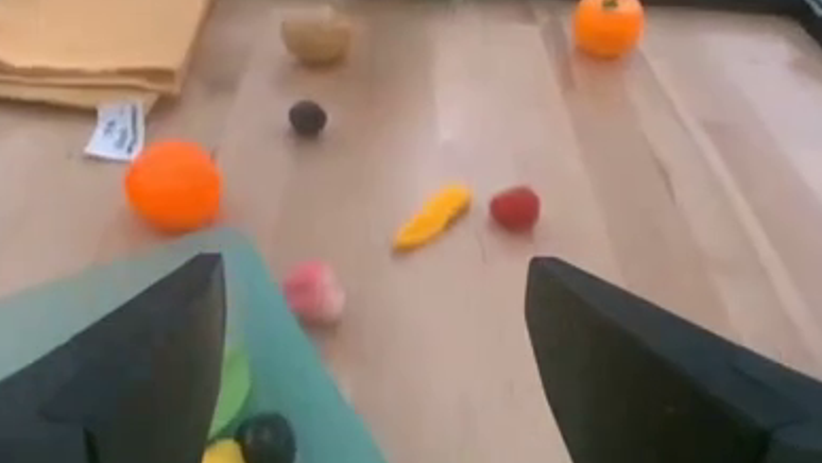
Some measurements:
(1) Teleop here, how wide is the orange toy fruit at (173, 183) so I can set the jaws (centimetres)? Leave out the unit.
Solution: 5.0
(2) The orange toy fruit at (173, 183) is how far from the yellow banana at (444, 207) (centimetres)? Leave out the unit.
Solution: 15.4
